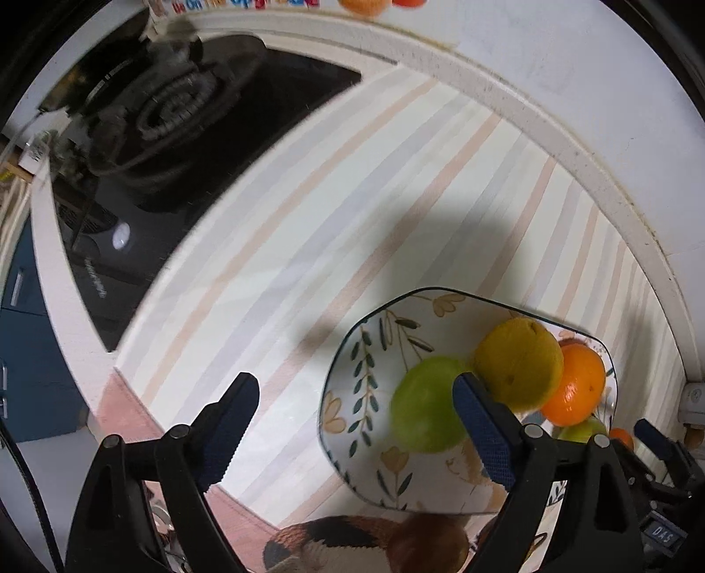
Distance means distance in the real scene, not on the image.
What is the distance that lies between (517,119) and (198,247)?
355 mm

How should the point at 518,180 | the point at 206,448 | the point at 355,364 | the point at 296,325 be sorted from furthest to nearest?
the point at 518,180 → the point at 296,325 → the point at 355,364 → the point at 206,448

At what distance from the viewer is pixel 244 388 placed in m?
0.096

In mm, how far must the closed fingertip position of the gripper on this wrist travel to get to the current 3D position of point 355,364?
39

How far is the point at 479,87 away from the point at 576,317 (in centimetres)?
26.5

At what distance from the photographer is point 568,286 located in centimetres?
19.9

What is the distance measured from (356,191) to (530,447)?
205 mm

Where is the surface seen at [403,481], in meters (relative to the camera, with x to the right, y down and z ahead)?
(0.035, 0.131, 0.161)

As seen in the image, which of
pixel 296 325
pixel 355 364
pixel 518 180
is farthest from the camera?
pixel 518 180

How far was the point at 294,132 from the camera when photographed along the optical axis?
0.218 metres

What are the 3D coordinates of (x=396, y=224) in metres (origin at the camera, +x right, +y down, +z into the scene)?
(0.033, -0.059, 0.204)

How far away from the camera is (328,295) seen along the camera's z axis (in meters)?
0.196

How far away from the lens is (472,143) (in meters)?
0.219

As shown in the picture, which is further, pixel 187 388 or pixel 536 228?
pixel 536 228

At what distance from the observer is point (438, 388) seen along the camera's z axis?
0.127 metres

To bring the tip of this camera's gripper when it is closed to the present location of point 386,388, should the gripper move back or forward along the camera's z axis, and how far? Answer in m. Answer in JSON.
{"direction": "forward", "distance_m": 0.047}

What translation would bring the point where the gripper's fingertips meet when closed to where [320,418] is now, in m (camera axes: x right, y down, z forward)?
(-0.021, 0.037, 0.023)

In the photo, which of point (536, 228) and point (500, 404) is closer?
point (500, 404)

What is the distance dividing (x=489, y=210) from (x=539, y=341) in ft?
0.429

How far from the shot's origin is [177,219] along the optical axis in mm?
202

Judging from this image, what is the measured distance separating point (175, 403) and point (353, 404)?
0.501 ft

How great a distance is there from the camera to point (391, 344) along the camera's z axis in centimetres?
17.8

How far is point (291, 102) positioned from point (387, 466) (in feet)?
1.121

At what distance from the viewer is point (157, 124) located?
8.05 inches

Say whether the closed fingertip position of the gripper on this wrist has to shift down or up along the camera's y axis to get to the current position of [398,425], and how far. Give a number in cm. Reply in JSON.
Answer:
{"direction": "down", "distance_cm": 3.3}

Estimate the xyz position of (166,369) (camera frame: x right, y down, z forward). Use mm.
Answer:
(-161, 59, 185)

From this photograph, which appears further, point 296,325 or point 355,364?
point 296,325
